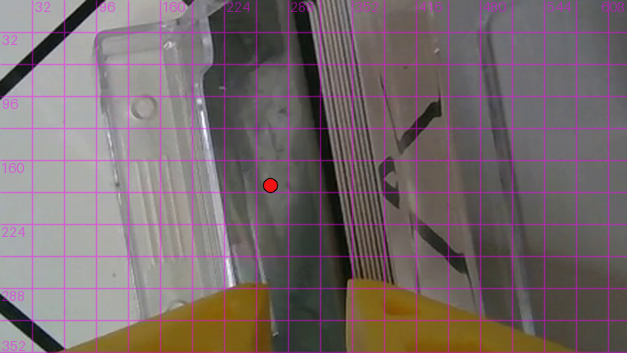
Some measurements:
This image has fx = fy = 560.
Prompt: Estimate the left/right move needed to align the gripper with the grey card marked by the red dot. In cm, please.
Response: left 0.7 centimetres

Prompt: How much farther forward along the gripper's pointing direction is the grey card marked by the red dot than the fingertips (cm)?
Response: around 2.2 centimetres

